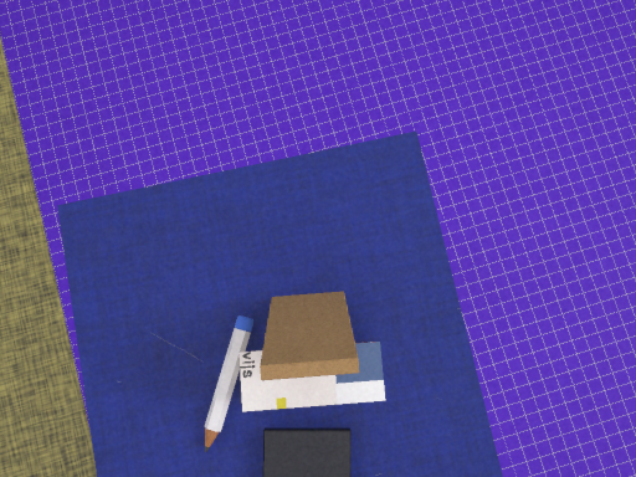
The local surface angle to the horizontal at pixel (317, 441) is 0°.
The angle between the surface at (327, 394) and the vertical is 90°.
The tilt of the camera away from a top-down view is 10°.
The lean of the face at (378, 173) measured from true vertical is 90°.
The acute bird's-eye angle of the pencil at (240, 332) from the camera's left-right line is 74°.
